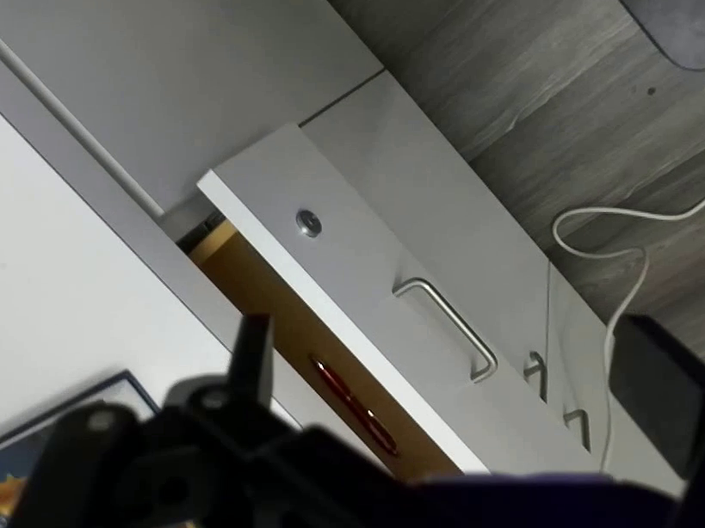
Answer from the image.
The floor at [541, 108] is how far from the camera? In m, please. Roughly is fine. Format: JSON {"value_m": 1.11}
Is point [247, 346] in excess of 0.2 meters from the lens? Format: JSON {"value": false}
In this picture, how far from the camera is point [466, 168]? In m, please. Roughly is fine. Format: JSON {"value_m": 1.11}
